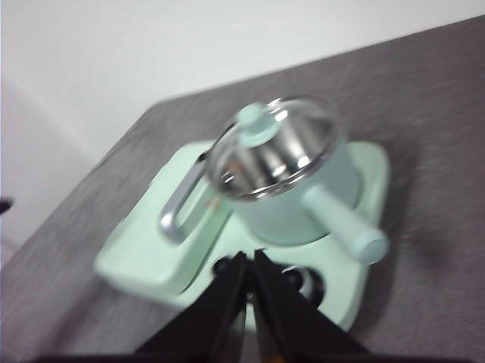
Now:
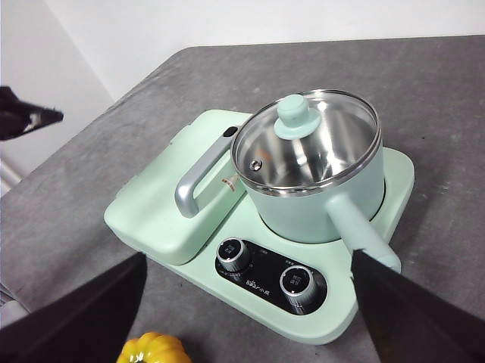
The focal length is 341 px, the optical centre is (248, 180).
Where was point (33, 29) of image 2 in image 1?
[10, 112]
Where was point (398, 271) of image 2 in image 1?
[382, 242]
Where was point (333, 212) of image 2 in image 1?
[313, 206]
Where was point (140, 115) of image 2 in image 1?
[122, 168]
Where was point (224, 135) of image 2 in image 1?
[198, 160]
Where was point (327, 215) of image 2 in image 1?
[308, 210]
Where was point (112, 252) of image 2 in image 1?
[111, 302]
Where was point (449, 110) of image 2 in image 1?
[407, 100]
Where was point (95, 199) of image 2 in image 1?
[87, 256]
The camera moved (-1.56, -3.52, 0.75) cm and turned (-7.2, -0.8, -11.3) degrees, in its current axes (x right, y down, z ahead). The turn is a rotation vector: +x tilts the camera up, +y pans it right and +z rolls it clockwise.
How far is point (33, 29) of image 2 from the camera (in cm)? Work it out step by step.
Match in image 1: (10, 112)
Lens distortion: small
With the camera's turn undone = (10, 112) rotated by (7.2, 0.8, 11.3) degrees = (30, 20)
Parallax in y = 20 - 29 = -9 px, too small to triangulate
Depth by eye: about 124.3 cm
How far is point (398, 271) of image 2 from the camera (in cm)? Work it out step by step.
Match in image 1: (382, 242)
Lens distortion: small
With the camera's turn undone = (382, 242) rotated by (7.2, 0.8, 11.3) degrees = (374, 224)
Parallax in y = 224 - 271 = -47 px
Pixels from centre = 224 - 180 = 44 px
Depth = (focal length * move down - pixels from centre * move ahead) / parallax = (341 * (-3.52) - 44 * 0.75) / (-47) = (-1200.32 - 33) / (-47) = -1233.32 / (-47) = 26.2 cm
